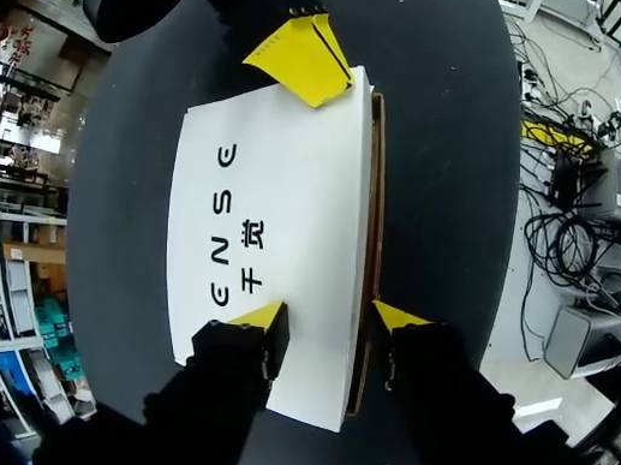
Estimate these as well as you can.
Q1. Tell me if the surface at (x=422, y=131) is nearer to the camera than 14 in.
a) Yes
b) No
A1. a

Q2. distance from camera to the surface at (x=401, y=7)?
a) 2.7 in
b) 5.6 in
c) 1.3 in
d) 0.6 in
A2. b

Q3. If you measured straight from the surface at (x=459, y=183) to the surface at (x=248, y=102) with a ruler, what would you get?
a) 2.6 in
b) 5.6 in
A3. b

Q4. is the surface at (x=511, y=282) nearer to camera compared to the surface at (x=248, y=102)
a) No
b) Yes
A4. a

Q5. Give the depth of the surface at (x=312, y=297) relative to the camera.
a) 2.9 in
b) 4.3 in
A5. b

